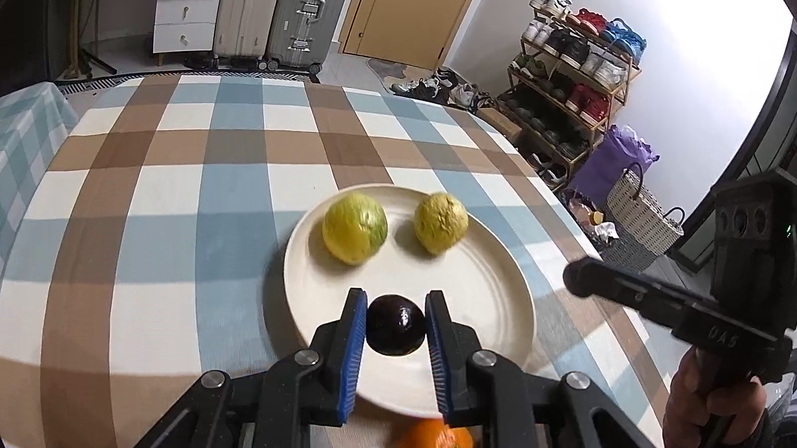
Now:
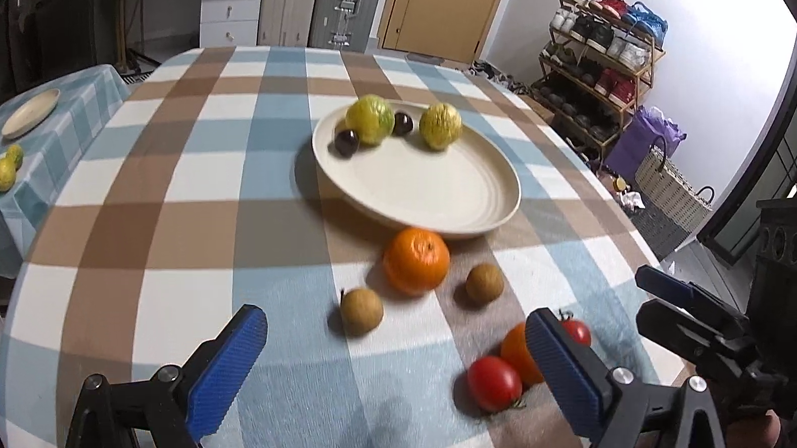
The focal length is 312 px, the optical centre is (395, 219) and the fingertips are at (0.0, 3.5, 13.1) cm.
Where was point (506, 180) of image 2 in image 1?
[518, 297]
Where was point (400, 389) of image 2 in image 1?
out of view
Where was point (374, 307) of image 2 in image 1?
out of view
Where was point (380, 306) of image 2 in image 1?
out of view
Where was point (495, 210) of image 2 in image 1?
[507, 334]
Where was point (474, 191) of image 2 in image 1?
[483, 310]
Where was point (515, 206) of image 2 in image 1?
[532, 338]
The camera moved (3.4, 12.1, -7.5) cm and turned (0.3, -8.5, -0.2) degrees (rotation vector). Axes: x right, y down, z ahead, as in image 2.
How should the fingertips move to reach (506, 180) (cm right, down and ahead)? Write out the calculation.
In image 1: (518, 297)
Lens distortion: small
Corrected for the turn = (518, 297) rotated by (-0.3, 8.5, 0.2) degrees = (575, 305)
Shift in y = 305 − 180 = 125 px
Pixels from centre = 305 − 219 = 86 px
Depth = (focal length × move down − pixels from centre × move ahead) / shift = (312 × 12.1 − 86 × (-7.5)) / 125 = (3775.2 − (-645)) / 125 = 4420.2 / 125 = 35.4 cm
Right of the camera ≈ 13.2 cm
Down from the camera ≈ -4.6 cm
From the fingertips = (right, down, depth) − fingertips = (13.2, -4.6, 35.4) − (0.0, 3.5, 13.1) = (13.2, -8.1, 22.3) cm
Between the fingers? no
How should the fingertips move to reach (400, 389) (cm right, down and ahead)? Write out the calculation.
In image 1: out of view, so can't triangulate
Estimated depth ≈ 17.8 cm
Right of the camera ≈ 0.3 cm
Down from the camera ≈ 10.9 cm
From the fingertips = (right, down, depth) − fingertips = (0.3, 10.9, 17.8) − (0.0, 3.5, 13.1) = (0.3, 7.4, 4.7) cm
Between the fingers? no
